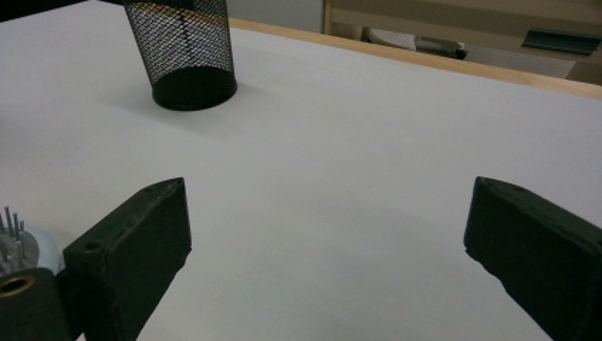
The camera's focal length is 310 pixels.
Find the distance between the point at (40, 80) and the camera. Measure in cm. That's 32.4cm.
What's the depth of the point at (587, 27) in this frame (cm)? Estimated at 101.7cm.
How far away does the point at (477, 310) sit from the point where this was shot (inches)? About 5.9in from the camera.
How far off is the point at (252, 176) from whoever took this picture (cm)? It's about 21.8cm away.
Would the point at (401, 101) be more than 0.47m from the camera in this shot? no
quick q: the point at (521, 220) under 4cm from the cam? no
